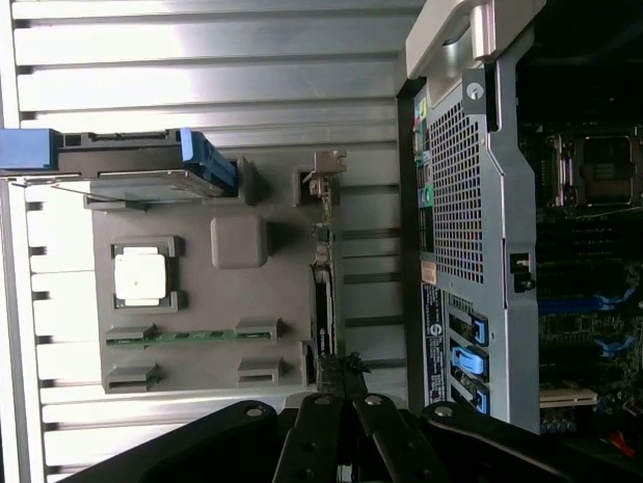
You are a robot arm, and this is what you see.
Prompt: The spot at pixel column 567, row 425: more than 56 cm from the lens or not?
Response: No.

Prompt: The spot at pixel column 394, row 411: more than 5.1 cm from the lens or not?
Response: Yes.

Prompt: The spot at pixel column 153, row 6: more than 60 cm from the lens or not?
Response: No.

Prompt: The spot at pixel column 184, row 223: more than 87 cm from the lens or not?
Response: No.

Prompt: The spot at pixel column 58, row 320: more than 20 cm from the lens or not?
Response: Yes.

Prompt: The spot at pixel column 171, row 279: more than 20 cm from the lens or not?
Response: Yes.

